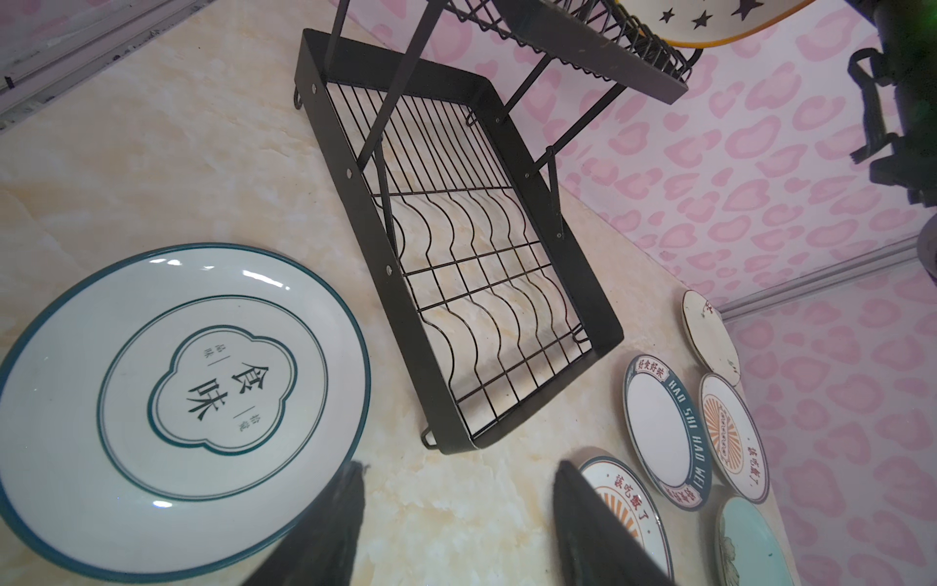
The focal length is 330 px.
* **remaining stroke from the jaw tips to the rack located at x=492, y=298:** 28.0 cm
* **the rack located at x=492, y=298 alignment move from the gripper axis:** 4.7 cm to the right / 9.1 cm down
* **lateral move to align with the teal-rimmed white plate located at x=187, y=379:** 18.2 cm to the left
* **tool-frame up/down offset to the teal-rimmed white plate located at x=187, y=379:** 6.2 cm down
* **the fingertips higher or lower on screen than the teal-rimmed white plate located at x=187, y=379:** lower
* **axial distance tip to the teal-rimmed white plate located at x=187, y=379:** 11.6 cm
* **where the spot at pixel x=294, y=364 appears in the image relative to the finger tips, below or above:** above
